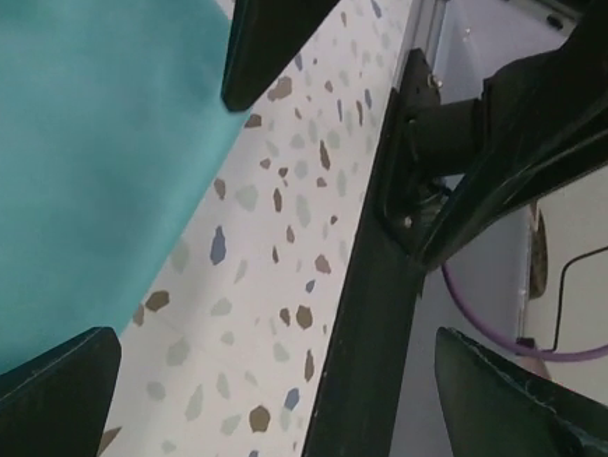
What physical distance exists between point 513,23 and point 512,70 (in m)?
0.328

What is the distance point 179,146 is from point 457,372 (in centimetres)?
16.5

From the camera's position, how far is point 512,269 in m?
0.830

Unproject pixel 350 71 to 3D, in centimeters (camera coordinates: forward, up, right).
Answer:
(41.9, 11.9, 3.5)

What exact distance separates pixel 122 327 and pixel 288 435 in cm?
14.4

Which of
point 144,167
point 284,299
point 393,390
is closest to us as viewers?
point 144,167

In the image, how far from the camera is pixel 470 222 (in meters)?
0.152

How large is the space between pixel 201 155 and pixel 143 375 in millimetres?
101

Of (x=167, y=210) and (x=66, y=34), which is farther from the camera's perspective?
(x=167, y=210)

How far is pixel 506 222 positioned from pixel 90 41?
0.728 meters

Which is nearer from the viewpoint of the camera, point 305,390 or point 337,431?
point 305,390

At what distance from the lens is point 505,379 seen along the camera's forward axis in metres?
0.101

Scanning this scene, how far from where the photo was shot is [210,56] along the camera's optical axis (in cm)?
26.8

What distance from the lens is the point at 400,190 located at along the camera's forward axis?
1.481 ft

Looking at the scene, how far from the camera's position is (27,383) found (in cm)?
9.8

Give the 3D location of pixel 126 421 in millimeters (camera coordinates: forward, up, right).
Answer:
(217, -78, -72)

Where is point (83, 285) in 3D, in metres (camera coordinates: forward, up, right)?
(0.199, -0.021, -0.081)

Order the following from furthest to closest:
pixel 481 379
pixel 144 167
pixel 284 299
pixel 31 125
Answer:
pixel 284 299 > pixel 144 167 > pixel 31 125 > pixel 481 379

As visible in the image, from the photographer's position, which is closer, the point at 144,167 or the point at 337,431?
the point at 144,167

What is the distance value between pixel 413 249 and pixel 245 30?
1.048 ft

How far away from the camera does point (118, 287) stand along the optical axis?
0.691ft

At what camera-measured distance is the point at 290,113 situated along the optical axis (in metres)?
0.341

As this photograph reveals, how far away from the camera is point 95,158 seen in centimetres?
21.2
